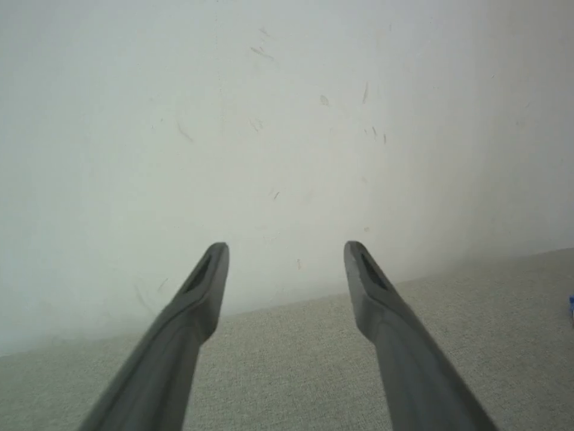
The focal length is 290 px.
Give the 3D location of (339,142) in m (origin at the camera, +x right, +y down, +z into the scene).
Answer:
(0.080, -0.112, 0.447)

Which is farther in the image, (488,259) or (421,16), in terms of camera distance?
(488,259)

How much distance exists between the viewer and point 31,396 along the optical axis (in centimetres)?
29.3

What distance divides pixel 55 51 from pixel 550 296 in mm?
677

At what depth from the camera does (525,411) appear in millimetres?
214

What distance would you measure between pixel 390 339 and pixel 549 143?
0.664 meters

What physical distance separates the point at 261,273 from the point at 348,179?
215mm

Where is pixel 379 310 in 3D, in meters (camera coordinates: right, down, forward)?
(0.024, 0.025, 0.075)

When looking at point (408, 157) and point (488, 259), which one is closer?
point (408, 157)

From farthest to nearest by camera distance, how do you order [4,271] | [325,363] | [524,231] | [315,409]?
[524,231] > [4,271] > [325,363] > [315,409]

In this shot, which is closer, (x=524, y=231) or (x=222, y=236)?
(x=222, y=236)

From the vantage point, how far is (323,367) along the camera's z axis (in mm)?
281

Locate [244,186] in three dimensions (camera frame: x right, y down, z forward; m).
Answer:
(-0.065, -0.044, 0.447)

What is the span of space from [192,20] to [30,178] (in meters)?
0.300

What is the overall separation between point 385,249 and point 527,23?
43.4cm

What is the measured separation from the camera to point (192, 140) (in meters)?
0.411

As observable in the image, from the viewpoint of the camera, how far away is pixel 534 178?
21.17 inches

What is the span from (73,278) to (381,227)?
0.503 m

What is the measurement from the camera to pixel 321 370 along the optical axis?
277mm

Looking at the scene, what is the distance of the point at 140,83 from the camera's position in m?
0.377

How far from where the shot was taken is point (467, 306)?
1.124 ft

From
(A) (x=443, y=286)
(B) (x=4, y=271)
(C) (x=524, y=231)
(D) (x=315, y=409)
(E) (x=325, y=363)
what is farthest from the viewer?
(C) (x=524, y=231)

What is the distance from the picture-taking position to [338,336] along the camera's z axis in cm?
32.3
